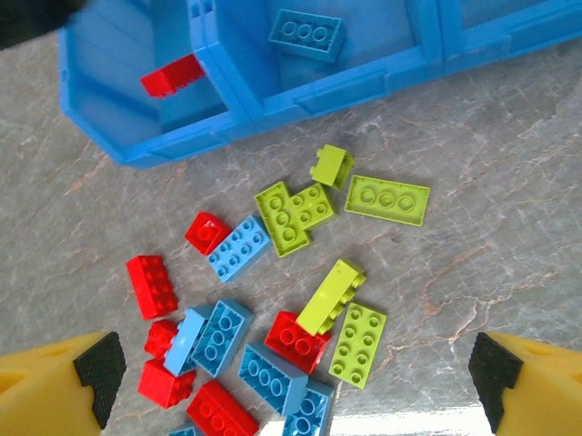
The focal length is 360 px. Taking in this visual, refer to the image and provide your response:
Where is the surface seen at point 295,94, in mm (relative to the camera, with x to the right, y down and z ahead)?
(0, -96, 284)

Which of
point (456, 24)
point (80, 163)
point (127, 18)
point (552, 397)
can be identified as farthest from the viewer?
point (80, 163)

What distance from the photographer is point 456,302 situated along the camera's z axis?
0.908ft

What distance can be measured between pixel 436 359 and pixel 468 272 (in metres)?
0.07

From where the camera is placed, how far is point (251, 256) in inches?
12.95

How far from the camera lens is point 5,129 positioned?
1.699ft

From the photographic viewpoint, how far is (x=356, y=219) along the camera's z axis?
31.3 centimetres

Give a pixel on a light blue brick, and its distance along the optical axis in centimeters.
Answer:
(306, 34), 32.7 centimeters

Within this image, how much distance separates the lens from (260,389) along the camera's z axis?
0.30 m

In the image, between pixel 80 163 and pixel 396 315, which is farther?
pixel 80 163

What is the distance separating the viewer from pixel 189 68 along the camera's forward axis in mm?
355

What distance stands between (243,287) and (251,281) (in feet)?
0.04

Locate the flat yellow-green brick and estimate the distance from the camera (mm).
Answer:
(386, 200), 297 mm

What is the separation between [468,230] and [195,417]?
11.56 inches

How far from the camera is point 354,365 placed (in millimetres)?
292

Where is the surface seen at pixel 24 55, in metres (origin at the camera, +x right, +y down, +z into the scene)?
(-0.398, -0.234, 0.519)

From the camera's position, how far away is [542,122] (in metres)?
0.27

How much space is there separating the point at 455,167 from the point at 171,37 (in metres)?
0.34

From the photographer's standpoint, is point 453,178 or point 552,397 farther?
point 453,178
